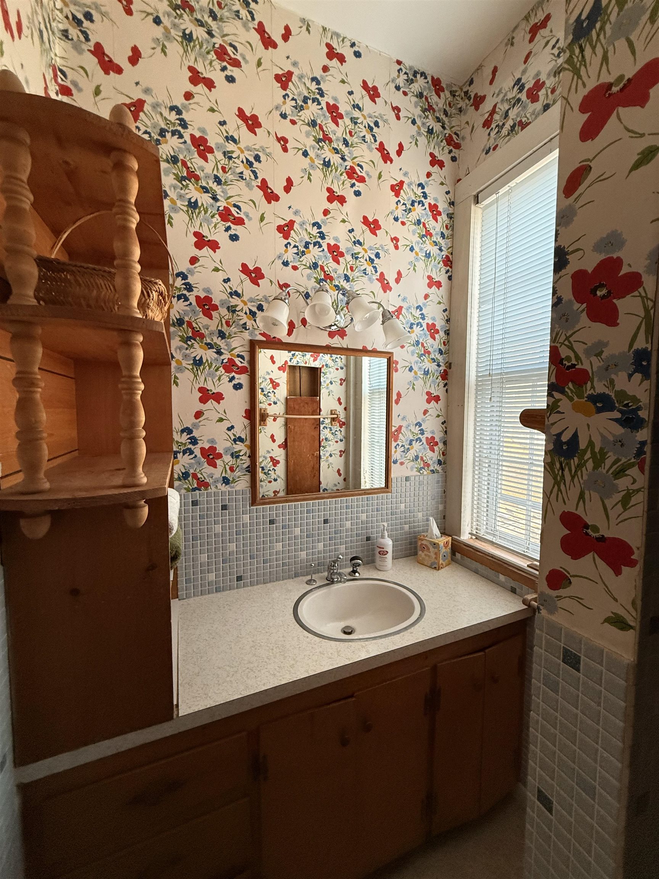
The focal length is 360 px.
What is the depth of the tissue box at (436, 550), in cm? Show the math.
Opposite edges: (441, 536), (441, 569)
Real span ≈ 15.5 cm
Apparent span = 569 - 536 = 33 px
Distance = focal length · real span / apparent span = 360 · 15.5 / 33 = 169.1 cm
